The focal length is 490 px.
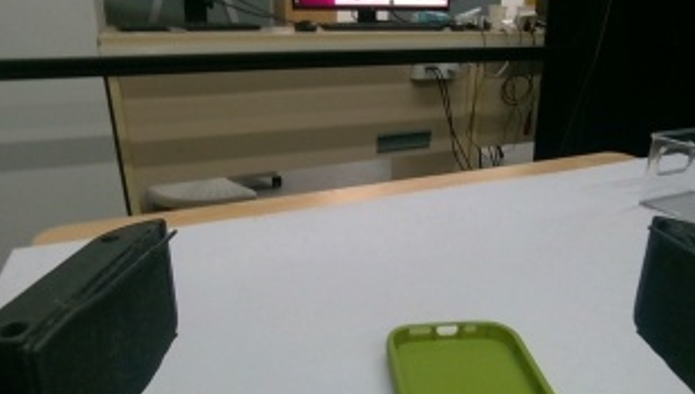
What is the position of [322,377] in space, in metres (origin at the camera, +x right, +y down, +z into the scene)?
(-0.013, 0.097, 0.261)

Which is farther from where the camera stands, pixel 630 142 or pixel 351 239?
pixel 630 142

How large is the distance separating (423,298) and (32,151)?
1.29m

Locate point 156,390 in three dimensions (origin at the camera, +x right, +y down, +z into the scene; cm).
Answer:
(-9.9, 10.0, 25.0)

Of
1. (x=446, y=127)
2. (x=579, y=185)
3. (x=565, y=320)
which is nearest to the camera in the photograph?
(x=565, y=320)

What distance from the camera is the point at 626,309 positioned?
32.1 cm

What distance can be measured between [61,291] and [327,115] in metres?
1.52

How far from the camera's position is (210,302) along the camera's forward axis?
32.9 centimetres

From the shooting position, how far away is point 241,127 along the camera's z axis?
147.5 centimetres

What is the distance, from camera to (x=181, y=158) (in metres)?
1.44

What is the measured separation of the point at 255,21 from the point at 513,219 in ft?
6.07

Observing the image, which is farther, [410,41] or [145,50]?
[410,41]

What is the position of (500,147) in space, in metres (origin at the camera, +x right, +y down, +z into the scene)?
(0.588, -0.190, 1.875)

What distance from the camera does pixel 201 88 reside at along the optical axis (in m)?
1.39

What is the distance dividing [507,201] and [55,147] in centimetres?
121.9

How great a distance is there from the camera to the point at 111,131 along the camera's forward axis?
1.32 m

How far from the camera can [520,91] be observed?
1801mm

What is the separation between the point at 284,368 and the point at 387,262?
141 mm

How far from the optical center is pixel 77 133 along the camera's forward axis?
129.2 centimetres

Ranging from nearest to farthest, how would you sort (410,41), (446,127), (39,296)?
(39,296)
(410,41)
(446,127)

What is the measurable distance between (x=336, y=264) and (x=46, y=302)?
322 millimetres

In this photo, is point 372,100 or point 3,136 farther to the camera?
point 372,100

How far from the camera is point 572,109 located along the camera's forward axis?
1.56 metres
